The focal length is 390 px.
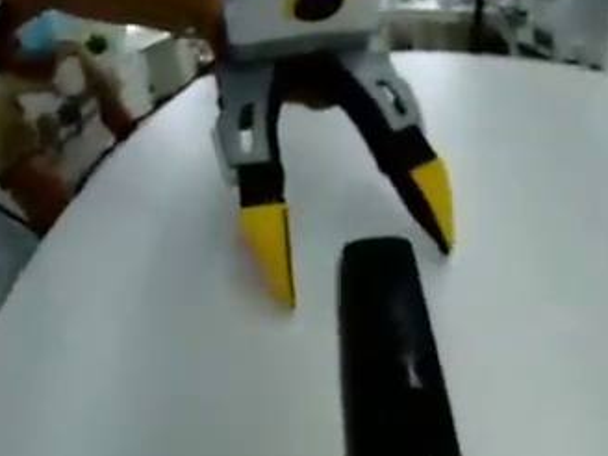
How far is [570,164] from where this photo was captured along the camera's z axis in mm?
279

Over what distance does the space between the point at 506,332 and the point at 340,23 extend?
17.1cm

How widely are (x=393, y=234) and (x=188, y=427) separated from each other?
0.155 metres

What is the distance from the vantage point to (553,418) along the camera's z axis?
12.0 centimetres

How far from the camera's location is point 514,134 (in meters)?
0.332

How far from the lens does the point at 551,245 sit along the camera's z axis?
7.94 inches

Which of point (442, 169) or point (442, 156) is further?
point (442, 156)

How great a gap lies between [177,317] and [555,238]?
22.8 cm

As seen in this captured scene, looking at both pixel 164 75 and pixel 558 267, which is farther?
pixel 164 75

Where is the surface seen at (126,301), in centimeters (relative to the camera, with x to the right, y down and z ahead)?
(-11.3, 3.9, 22.6)

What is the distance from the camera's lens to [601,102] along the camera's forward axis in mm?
425

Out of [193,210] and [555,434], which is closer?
[555,434]

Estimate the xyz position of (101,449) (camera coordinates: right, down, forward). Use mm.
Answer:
(-104, 94, 148)

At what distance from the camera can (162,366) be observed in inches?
7.11

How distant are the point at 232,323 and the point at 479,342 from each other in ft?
0.399

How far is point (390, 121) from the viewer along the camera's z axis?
0.653 ft

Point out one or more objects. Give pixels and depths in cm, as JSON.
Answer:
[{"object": "remote", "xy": [395, 397], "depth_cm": 13.1}]

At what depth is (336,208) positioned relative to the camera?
0.261 meters
